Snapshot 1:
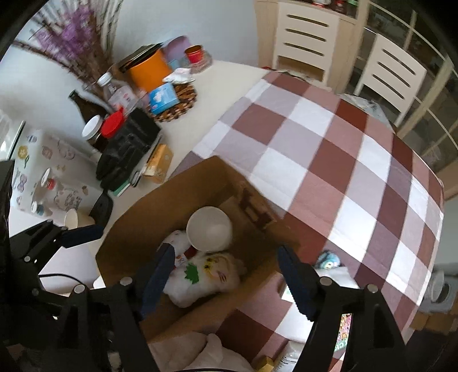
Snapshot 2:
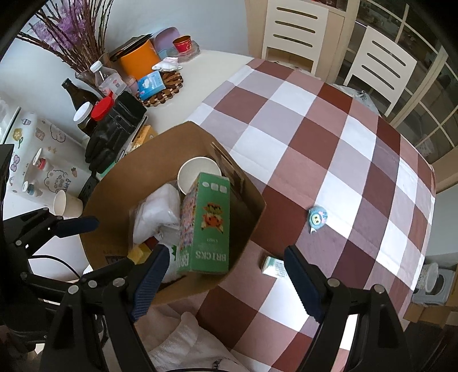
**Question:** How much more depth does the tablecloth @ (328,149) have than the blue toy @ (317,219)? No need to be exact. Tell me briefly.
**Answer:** About 2 inches.

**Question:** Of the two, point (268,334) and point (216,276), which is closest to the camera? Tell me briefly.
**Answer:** point (216,276)

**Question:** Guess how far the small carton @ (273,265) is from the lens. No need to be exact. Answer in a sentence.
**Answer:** The camera is 10 inches from the small carton @ (273,265).

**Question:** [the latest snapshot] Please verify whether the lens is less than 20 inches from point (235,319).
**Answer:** yep

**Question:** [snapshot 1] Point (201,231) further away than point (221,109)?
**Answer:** nope

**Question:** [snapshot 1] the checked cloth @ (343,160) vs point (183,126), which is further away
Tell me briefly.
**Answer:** Farther: point (183,126)

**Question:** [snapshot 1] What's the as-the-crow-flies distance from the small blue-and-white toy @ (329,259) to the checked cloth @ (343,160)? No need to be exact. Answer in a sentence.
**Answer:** The distance is about 8 inches.

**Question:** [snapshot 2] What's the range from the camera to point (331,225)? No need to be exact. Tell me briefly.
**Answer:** 12 inches or so.

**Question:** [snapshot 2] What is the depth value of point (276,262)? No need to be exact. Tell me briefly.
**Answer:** Roughly 10 inches.

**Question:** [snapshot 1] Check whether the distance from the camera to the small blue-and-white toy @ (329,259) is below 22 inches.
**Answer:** yep

